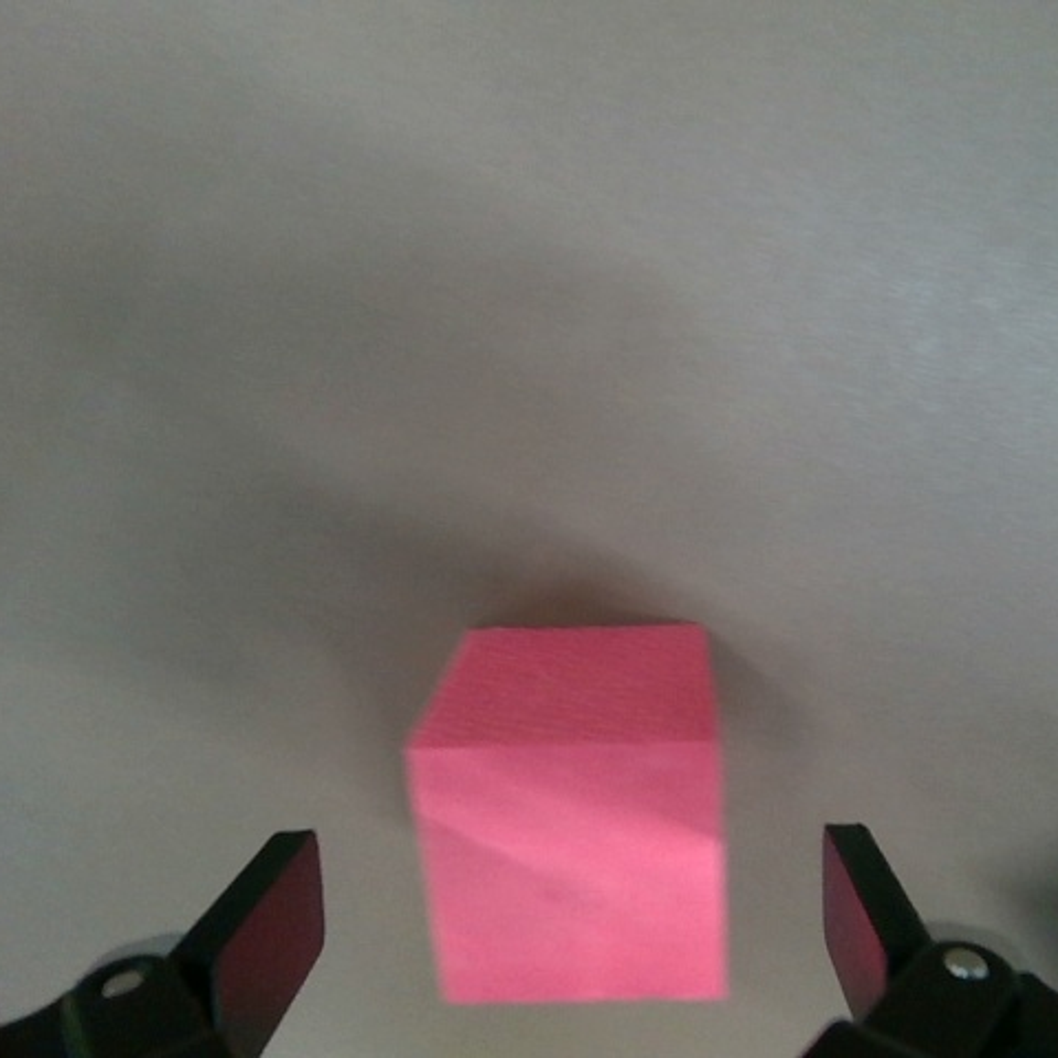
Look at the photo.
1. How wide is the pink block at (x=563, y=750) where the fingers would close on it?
About 6.0 centimeters.
